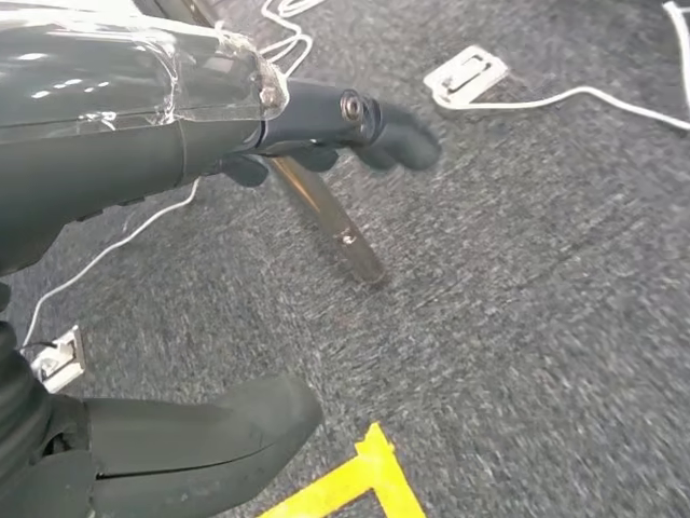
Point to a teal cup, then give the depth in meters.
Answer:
Not visible
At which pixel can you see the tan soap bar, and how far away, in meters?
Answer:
Not in frame
